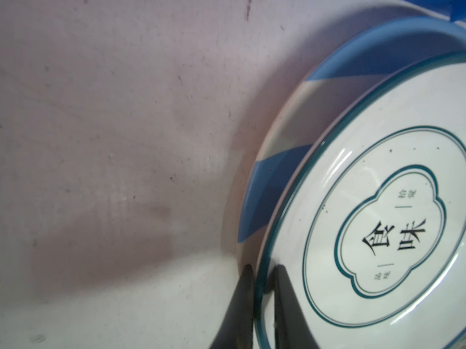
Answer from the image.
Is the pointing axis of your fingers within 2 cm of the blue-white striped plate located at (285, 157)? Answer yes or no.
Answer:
no
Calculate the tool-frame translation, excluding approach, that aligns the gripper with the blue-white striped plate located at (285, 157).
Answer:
right: 0.4 in; up: 1.8 in
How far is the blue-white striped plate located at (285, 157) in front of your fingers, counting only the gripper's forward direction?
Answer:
about 0.9 in
